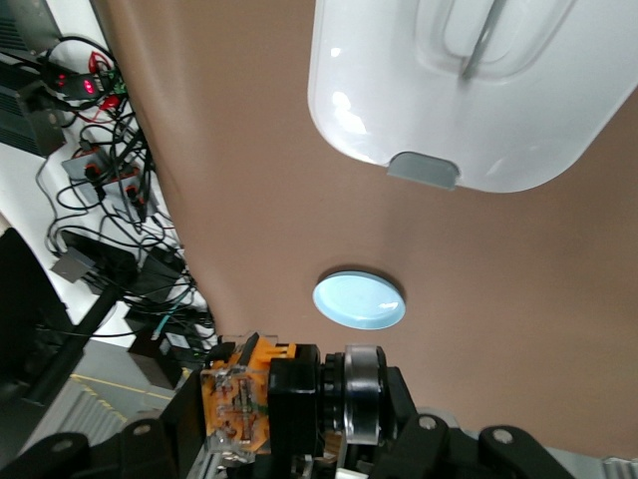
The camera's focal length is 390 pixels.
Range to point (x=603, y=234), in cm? 54.6 cm
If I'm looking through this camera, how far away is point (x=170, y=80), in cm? 52.3 cm
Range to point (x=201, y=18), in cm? 45.5 cm
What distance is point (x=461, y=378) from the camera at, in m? 0.939 m
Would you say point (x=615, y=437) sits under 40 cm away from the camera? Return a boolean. false
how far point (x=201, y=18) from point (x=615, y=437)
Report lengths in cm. 129.3 cm
